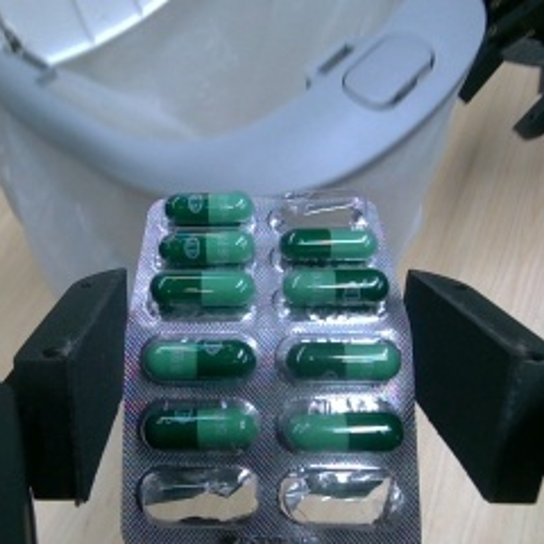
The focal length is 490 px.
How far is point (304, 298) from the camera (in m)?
0.09
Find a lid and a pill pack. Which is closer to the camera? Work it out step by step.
Lid: at (46, 28), depth ≈ 22.5 cm
Pill pack: at (270, 429), depth ≈ 8.2 cm
Depths: 8.2 < 22.5
Closer: pill pack
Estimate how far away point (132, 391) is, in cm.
8.5
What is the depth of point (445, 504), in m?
0.32
